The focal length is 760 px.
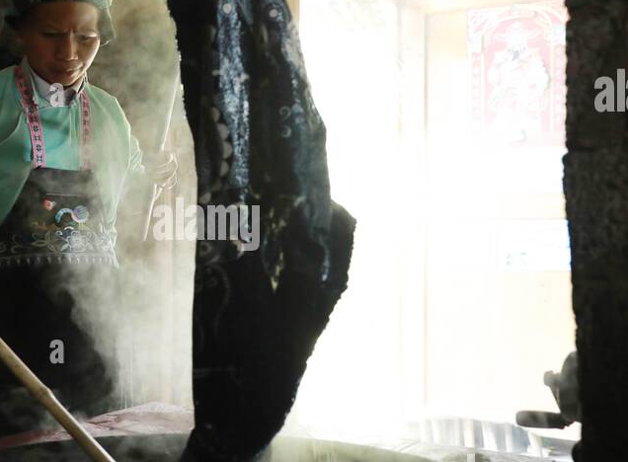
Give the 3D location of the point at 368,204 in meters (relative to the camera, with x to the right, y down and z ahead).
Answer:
(0.65, -0.31, 9.58)

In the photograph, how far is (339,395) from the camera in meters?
9.27

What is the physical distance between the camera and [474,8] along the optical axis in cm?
927

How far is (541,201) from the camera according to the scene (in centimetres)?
926

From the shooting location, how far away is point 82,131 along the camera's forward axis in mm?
3683

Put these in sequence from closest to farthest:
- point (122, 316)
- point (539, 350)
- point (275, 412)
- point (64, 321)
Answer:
1. point (275, 412)
2. point (64, 321)
3. point (122, 316)
4. point (539, 350)

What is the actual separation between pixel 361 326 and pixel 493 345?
1.56 m

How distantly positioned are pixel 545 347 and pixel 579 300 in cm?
803

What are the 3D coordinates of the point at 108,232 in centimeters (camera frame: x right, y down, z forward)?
(-107, 1, 387)

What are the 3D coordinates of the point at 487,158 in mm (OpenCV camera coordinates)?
(2065, -867, 9737)

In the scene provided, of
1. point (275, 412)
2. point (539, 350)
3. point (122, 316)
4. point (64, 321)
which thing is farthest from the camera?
point (539, 350)

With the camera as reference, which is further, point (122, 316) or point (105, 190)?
point (122, 316)

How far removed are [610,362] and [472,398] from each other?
8328 millimetres

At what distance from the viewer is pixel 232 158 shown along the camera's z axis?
1.83 metres

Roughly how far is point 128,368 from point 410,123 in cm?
581

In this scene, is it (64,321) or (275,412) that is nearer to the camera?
(275,412)

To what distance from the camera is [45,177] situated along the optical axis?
138 inches

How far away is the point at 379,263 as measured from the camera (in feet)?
32.1

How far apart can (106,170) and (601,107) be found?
2768 mm

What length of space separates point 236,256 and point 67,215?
205 cm

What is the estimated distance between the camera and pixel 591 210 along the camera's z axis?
1.58 meters

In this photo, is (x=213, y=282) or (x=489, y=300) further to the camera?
(x=489, y=300)

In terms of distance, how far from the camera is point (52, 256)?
11.7 ft
